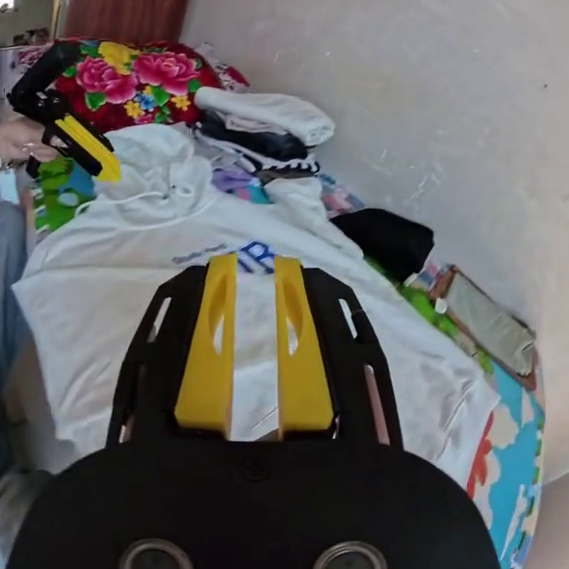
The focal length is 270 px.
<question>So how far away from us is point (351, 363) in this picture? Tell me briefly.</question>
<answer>From the viewpoint of this photo, point (351, 363) is 76 mm away.</answer>
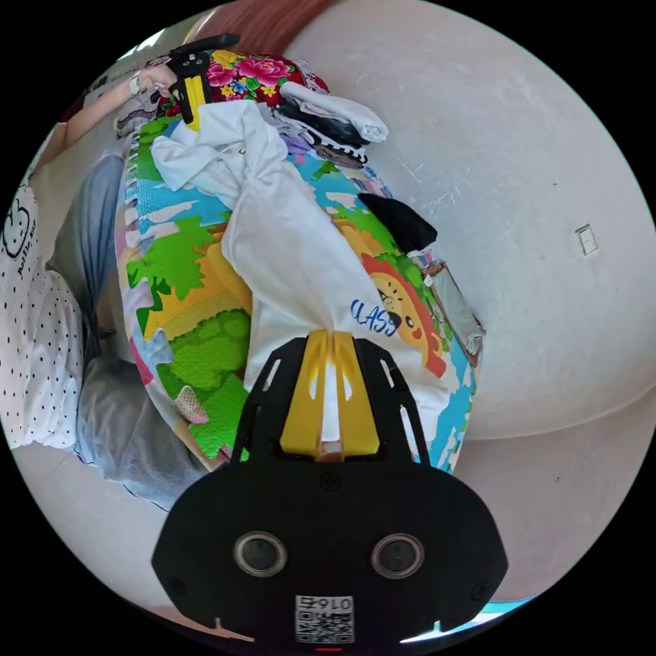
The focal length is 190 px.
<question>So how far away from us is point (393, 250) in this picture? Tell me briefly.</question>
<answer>From the viewpoint of this photo, point (393, 250) is 561 mm away.</answer>
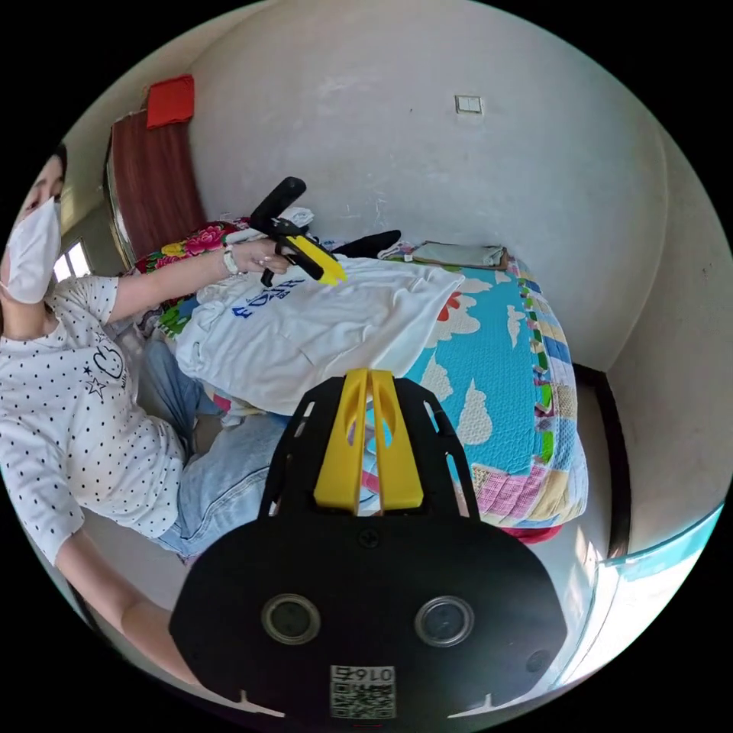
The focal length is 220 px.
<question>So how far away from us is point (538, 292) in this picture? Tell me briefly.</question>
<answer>From the viewpoint of this photo, point (538, 292) is 605 mm away.</answer>
